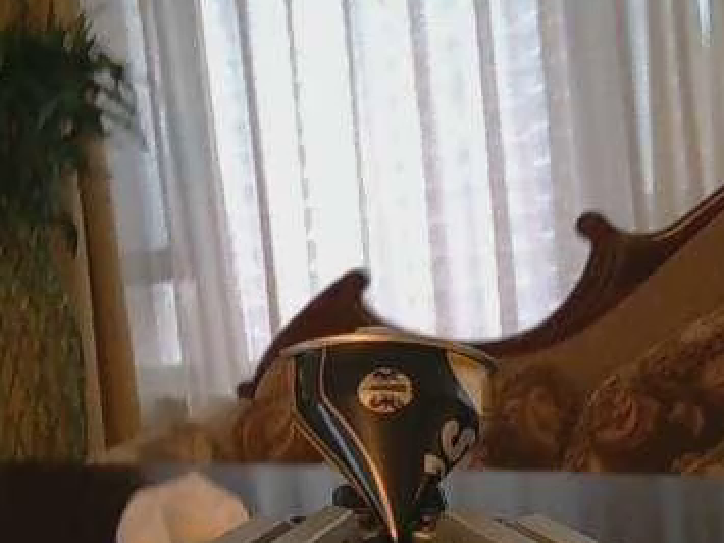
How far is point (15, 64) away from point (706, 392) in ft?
5.696

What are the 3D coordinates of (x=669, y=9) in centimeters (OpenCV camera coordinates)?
(82.7, -70.3, 219.0)

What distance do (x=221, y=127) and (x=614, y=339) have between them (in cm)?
159.5

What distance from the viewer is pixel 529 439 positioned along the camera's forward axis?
4.966 feet

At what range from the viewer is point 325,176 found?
2.569m

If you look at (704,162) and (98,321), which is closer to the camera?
(704,162)

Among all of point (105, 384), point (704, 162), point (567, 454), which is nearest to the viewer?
point (567, 454)

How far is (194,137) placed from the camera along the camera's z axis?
9.016 feet

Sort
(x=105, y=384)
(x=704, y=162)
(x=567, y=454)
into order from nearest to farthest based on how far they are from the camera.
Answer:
(x=567, y=454) → (x=704, y=162) → (x=105, y=384)

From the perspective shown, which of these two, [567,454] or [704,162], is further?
[704,162]

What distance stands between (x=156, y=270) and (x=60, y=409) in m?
0.841

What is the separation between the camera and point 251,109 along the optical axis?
2.652m

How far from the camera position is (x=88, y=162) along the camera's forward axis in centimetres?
223.9

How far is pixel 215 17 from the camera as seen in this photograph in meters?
2.691

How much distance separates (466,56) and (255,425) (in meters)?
1.293

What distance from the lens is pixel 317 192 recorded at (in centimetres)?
258.5

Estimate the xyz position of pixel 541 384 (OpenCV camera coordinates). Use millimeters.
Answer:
(351, 223, 1560)

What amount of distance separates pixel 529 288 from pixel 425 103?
63.8 cm

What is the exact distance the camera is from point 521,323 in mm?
2352

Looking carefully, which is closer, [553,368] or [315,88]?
[553,368]

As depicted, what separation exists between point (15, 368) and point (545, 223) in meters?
1.514

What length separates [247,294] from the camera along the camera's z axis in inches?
106.46

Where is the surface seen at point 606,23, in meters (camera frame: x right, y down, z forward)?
(0.674, -0.682, 2.247)
